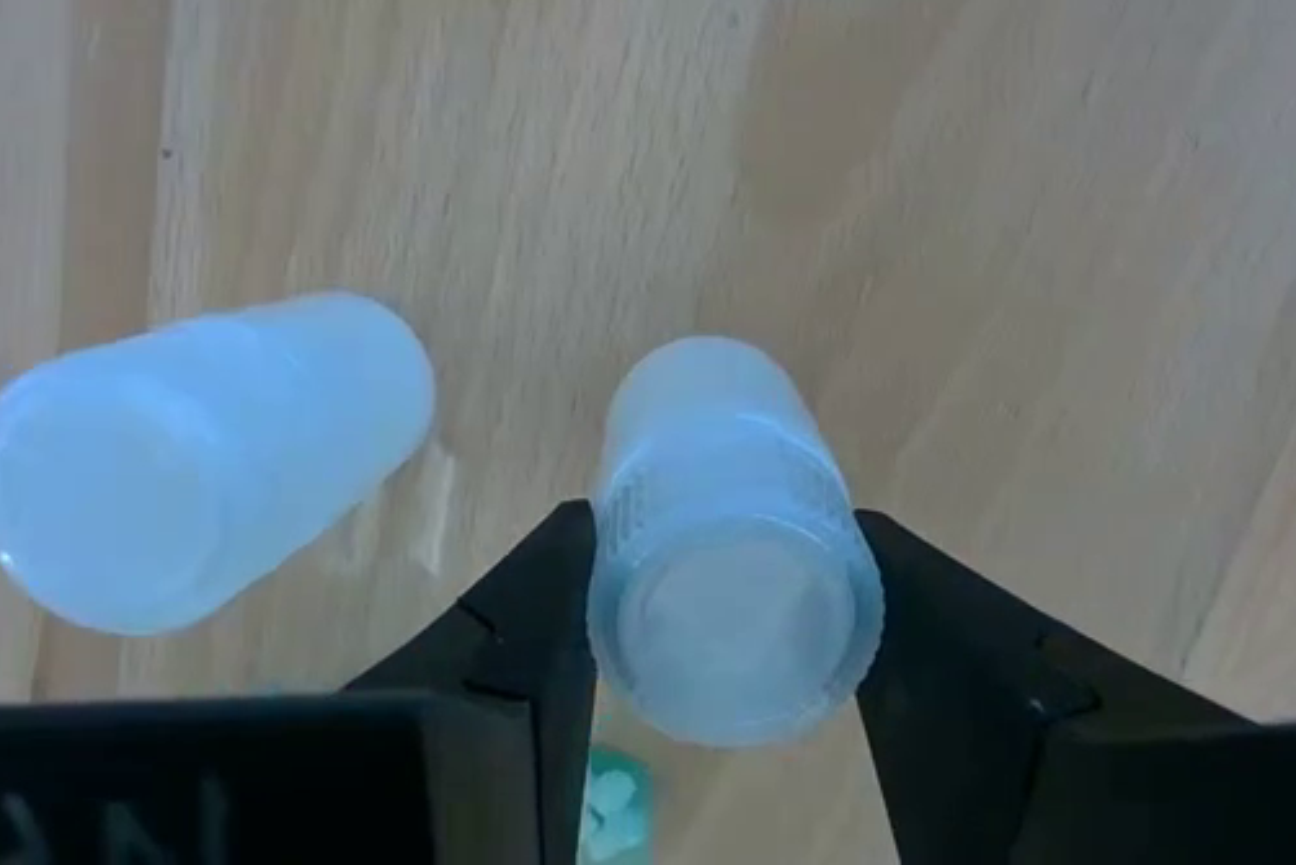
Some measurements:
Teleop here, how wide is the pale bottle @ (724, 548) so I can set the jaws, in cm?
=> 2.8 centimetres
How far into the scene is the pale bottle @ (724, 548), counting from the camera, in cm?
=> 8.5 centimetres
